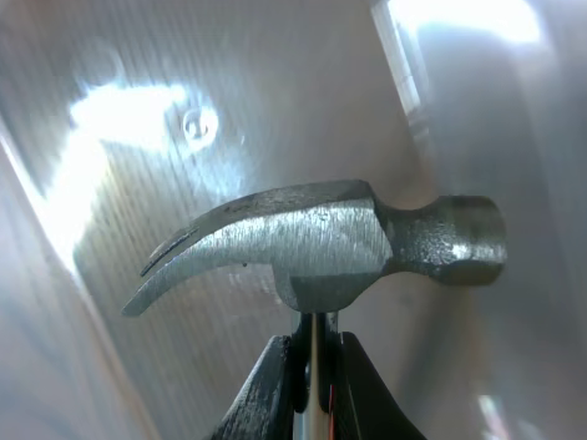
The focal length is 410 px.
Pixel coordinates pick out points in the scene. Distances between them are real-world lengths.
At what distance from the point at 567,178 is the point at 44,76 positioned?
20.9 centimetres

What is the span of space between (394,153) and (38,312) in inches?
6.86

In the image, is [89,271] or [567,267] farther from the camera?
[89,271]

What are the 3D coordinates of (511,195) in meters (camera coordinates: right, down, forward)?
(0.085, -0.010, 0.155)

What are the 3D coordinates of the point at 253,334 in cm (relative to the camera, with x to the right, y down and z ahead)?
(-1.7, 5.1, 18.0)

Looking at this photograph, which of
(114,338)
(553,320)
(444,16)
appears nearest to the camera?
(444,16)

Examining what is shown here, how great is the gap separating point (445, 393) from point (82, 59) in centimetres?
20.6

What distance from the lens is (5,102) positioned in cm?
16.7

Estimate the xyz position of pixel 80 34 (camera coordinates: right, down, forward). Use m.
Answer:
(-0.082, -0.072, 0.157)

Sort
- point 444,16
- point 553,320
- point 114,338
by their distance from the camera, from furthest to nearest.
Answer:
1. point 114,338
2. point 553,320
3. point 444,16

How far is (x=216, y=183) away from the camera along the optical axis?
6.48 inches

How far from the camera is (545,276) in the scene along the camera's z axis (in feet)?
0.53

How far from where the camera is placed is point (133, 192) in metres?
0.17

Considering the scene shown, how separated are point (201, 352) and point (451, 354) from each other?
0.11 metres

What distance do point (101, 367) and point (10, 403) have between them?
2.16 inches

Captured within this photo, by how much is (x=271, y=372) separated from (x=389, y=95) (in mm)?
115

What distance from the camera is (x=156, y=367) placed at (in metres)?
0.19

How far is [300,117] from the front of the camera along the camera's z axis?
156 millimetres

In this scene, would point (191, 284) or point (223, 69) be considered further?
point (191, 284)

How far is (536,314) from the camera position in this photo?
0.542 feet

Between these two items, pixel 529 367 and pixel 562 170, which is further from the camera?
pixel 529 367

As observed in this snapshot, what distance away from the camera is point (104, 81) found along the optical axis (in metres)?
0.16

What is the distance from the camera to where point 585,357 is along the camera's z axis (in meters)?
0.17
